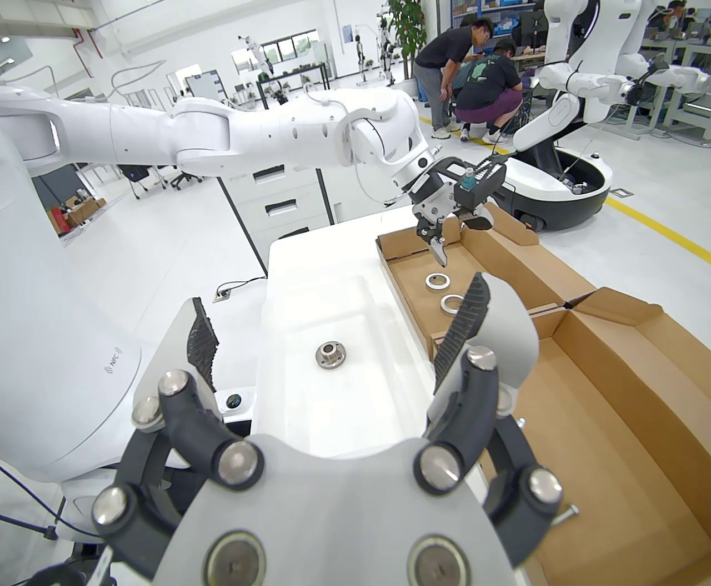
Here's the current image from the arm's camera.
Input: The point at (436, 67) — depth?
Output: 293 cm
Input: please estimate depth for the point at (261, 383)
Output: 48 cm
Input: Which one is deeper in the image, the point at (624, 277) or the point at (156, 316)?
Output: the point at (156, 316)
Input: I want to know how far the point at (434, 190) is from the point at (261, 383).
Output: 45 cm
